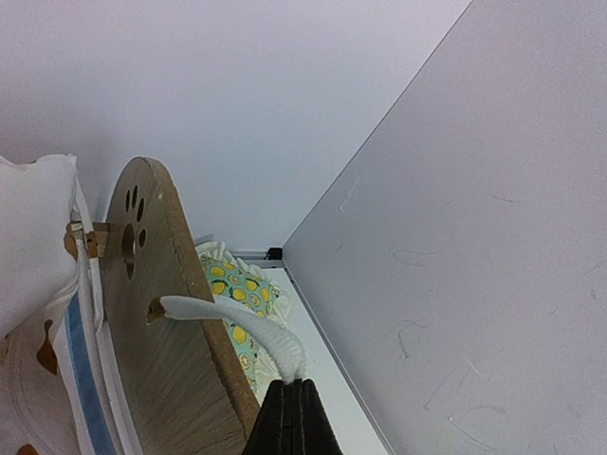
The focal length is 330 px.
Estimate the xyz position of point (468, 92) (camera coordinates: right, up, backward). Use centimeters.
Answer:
(26.1, 20.7, -42.1)

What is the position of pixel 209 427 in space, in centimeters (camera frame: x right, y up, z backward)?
(-4.2, -9.6, -13.3)

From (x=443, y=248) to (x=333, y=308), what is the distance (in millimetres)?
232

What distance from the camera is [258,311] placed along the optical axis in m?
0.443

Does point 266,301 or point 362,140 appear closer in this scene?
point 266,301

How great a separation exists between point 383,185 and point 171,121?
1.128ft

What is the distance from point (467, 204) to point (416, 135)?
0.462ft

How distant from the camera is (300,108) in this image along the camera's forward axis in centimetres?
43.7

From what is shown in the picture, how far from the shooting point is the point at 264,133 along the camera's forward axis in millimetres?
441

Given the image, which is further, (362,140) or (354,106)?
(362,140)

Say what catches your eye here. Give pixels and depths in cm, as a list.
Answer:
- strap [228, 314]: 11.4 cm
- pillow [233, 280]: 45.3 cm

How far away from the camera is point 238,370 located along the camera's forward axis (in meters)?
0.131

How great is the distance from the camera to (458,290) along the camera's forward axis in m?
0.421

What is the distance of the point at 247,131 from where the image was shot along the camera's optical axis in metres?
0.424

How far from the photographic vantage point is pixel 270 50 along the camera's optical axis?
35.0cm

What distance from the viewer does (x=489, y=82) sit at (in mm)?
395

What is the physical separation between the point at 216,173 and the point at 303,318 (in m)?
0.292

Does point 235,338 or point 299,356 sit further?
point 235,338
